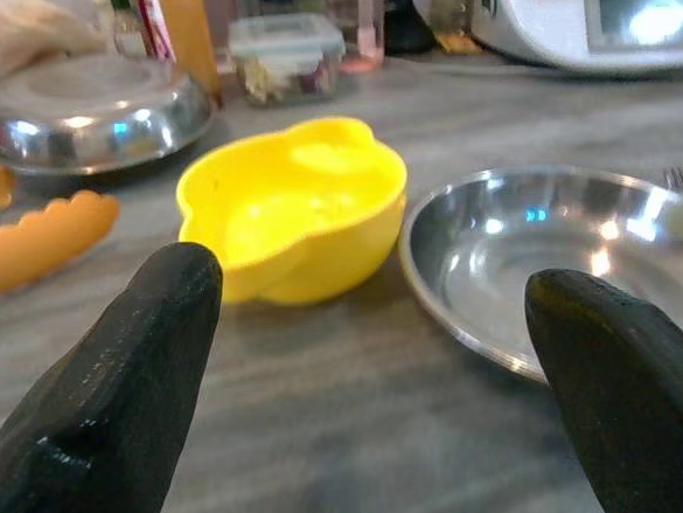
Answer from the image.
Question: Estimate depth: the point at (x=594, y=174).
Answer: It's about 254 millimetres away.

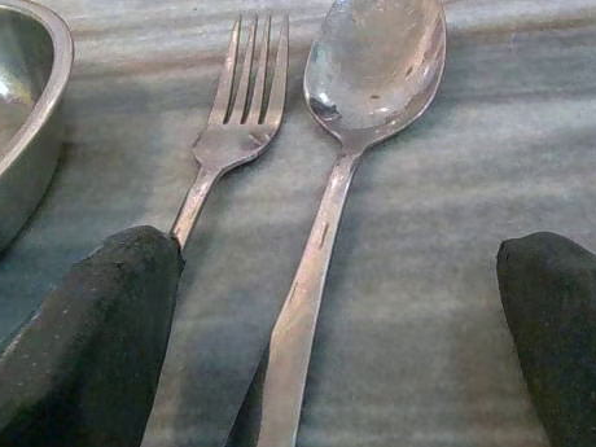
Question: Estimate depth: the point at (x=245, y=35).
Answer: It's about 190 millimetres away.

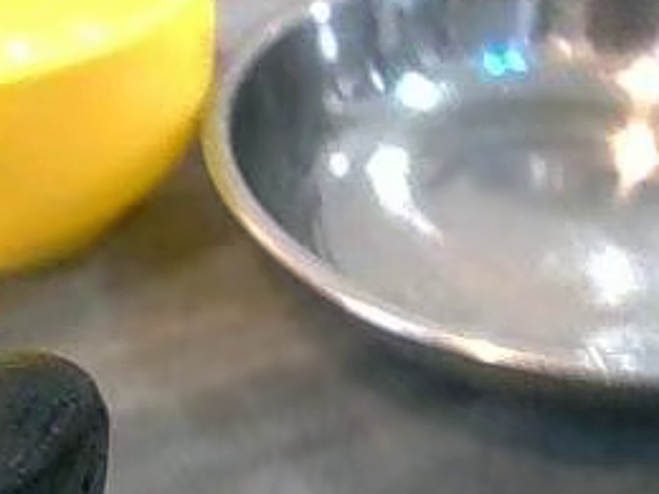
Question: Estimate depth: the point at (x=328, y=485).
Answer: It's about 178 millimetres away.

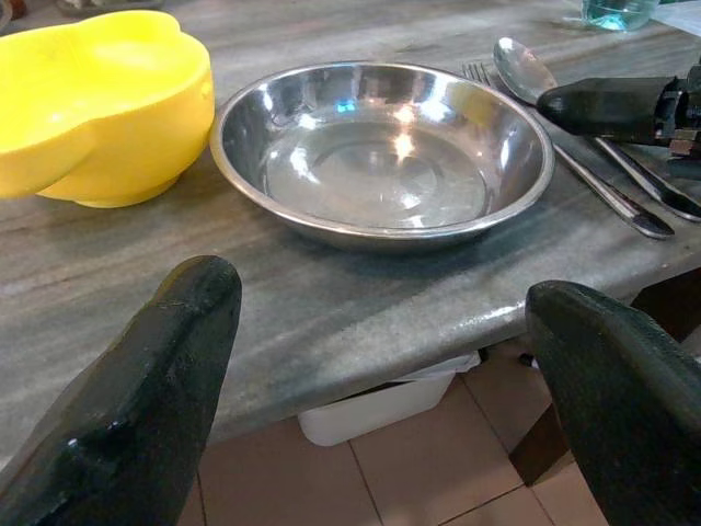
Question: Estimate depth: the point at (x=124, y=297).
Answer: It's about 175 millimetres away.

